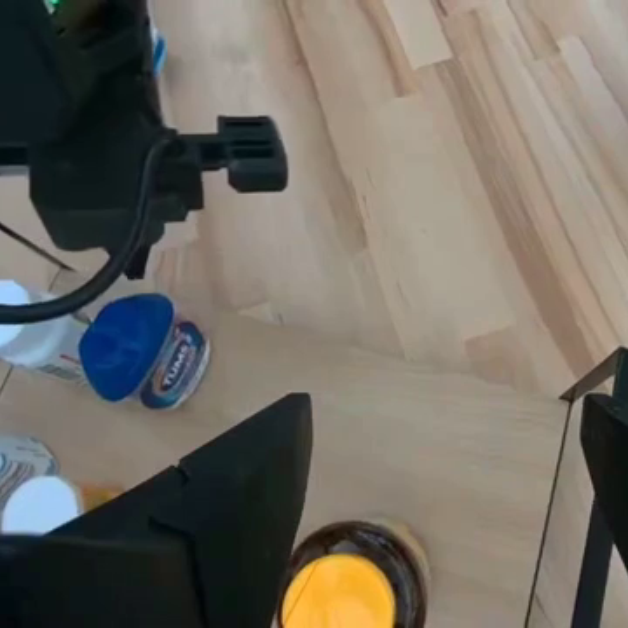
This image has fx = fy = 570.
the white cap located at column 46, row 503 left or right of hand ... left
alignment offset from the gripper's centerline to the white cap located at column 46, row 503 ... left: 8.4 in, down: 6.1 in
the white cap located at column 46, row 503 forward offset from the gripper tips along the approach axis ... 6.5 in
